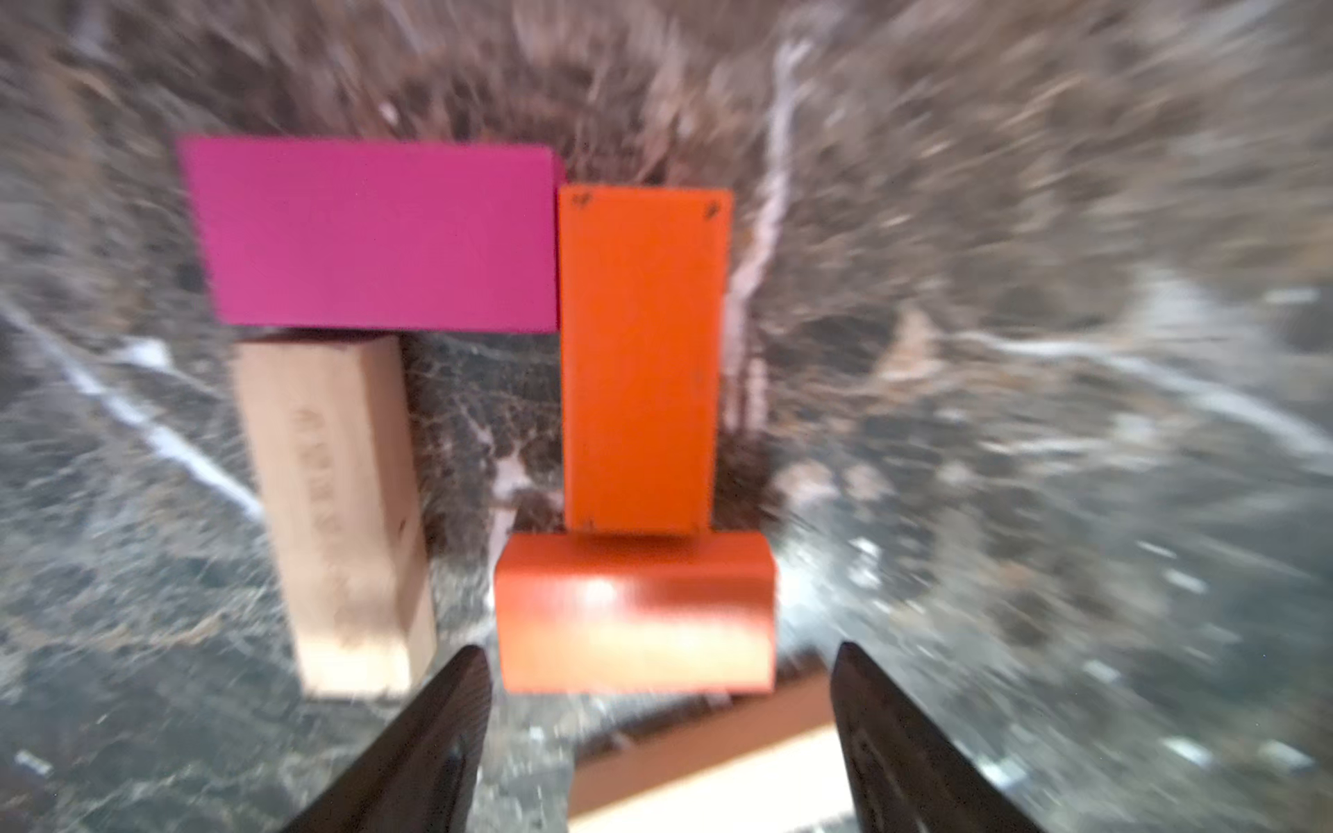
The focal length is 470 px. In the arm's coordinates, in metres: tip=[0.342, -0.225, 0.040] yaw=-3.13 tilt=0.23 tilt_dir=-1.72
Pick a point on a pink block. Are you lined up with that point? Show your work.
Pink block: pixel (363, 235)
Going straight down, the gripper lands at: (654, 651)
Offset right in the image: about -0.048 m
Offset up in the image: about 0.080 m
Image right, in the arm's axes = (cos(yaw), sin(yaw)) = (cos(-3.13), sin(-3.13)) = (-1.000, -0.012)
Image up, in the arm's axes = (-sin(yaw), cos(yaw)) = (0.012, -1.000)
Move = offset right * image right + offset up * image up = -0.048 * (-1.000, -0.012) + 0.080 * (0.012, -1.000) = (0.049, -0.079) m
New position = tip + move = (0.342, -0.225) + (0.049, -0.079) = (0.391, -0.304) m
Distance to move = sqrt(0.049^2 + (-0.079)^2) = 0.093 m
Lined up (within 0.02 m)? 0.093 >= 0.02, so no
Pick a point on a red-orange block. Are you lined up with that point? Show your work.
Red-orange block: pixel (618, 611)
Going straight down, the gripper lands at: (654, 651)
Offset right in the image: about -0.007 m
Offset up in the image: about 0.009 m
Image right, in the arm's axes = (cos(yaw), sin(yaw)) = (cos(-3.13), sin(-3.13)) = (-1.000, -0.012)
Image up, in the arm's axes = (-sin(yaw), cos(yaw)) = (0.012, -1.000)
Move = offset right * image right + offset up * image up = -0.007 * (-1.000, -0.012) + 0.009 * (0.012, -1.000) = (0.007, -0.009) m
New position = tip + move = (0.342, -0.225) + (0.007, -0.009) = (0.349, -0.234) m
Distance to move = sqrt(0.007^2 + (-0.009)^2) = 0.011 m
Lined up (within 0.02 m)? 0.011 < 0.02, so yes
